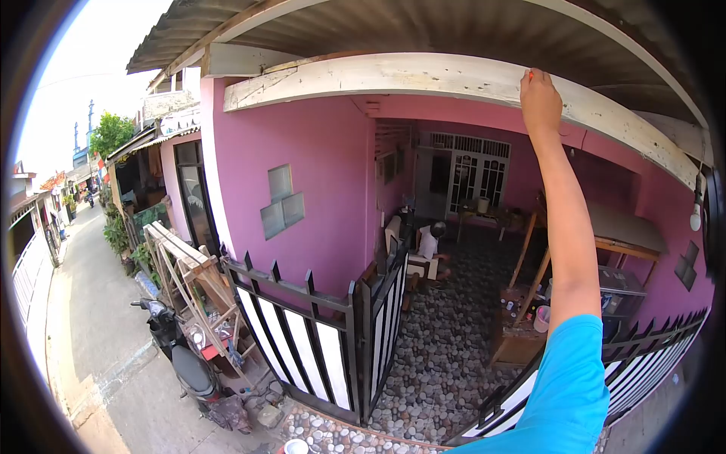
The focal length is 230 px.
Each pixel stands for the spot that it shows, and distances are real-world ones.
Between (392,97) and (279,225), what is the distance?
1598 millimetres

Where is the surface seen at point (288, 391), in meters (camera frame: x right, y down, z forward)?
(-0.749, 1.539, 1.662)

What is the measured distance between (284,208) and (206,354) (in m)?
1.648

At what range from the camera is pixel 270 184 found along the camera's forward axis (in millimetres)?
1139

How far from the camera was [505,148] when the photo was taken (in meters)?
4.064

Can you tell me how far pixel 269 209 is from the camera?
117.7 cm

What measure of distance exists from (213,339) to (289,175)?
1.468 metres

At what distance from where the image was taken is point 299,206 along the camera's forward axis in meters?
1.431

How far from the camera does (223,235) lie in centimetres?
95.1

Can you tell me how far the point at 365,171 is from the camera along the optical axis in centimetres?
228.4

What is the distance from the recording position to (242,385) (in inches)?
67.22

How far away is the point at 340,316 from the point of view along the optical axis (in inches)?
31.89

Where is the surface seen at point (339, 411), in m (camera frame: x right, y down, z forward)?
(-0.242, 1.512, 1.446)

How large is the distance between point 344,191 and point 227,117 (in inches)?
49.70

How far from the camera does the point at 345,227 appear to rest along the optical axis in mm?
2046

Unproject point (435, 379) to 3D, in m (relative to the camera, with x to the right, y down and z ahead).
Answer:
(0.636, 1.467, 1.801)
